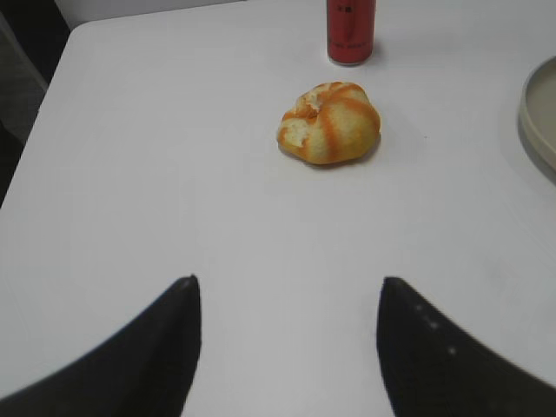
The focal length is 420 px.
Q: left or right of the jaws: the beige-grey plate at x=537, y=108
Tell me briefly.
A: right
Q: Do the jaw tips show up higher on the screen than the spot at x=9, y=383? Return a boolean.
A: true
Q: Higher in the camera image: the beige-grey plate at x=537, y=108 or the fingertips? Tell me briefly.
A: In the camera image, the beige-grey plate at x=537, y=108 appears higher than the fingertips.
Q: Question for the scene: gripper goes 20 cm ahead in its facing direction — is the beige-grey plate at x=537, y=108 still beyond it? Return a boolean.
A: true
